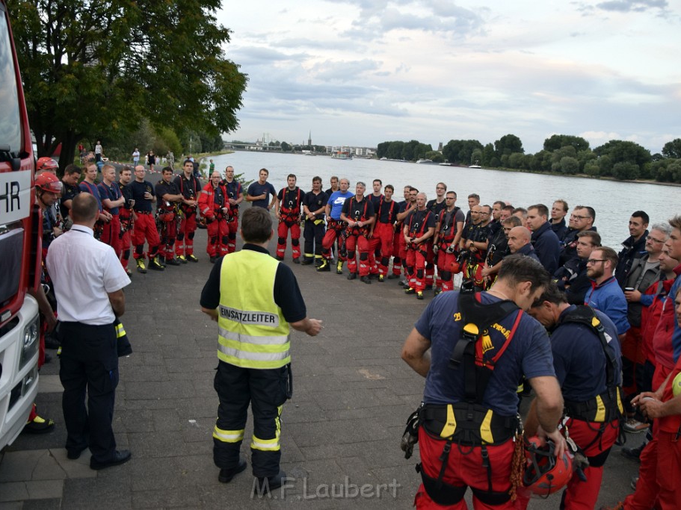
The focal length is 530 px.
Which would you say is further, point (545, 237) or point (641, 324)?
point (545, 237)

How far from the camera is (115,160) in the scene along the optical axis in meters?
41.7

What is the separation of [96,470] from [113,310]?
1157 mm

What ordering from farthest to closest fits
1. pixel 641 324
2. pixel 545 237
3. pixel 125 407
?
pixel 545 237 → pixel 641 324 → pixel 125 407

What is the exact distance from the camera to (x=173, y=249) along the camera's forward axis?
11.0 metres

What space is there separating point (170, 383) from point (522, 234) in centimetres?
404

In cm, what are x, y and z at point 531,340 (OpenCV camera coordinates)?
(94, 42, 265)

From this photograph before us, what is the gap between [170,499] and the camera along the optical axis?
3.51m

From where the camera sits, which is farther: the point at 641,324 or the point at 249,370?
the point at 641,324

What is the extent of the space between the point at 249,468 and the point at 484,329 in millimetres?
2360

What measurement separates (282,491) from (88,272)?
2.06 metres

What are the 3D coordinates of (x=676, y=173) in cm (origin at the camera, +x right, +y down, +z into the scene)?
(1143, -278, 1851)

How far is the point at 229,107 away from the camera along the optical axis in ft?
61.9

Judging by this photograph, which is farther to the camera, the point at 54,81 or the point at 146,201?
the point at 54,81

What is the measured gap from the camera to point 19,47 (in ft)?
44.8

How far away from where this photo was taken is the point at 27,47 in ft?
45.6

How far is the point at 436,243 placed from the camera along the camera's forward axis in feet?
33.7

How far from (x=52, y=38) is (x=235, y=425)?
585 inches

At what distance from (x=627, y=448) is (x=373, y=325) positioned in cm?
386

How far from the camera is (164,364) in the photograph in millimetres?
5786

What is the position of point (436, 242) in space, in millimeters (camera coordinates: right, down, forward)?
(1833, -243, 10292)

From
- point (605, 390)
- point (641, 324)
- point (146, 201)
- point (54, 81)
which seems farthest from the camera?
point (54, 81)

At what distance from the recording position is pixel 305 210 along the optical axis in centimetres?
1203
